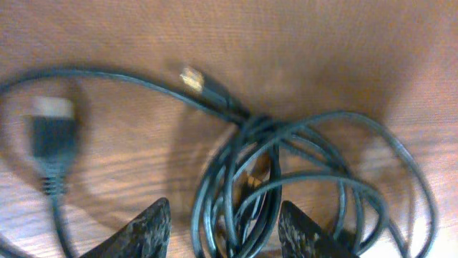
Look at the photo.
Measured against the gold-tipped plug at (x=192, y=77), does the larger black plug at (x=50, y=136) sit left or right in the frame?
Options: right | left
left
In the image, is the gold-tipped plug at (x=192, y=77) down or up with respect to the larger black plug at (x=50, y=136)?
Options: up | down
up
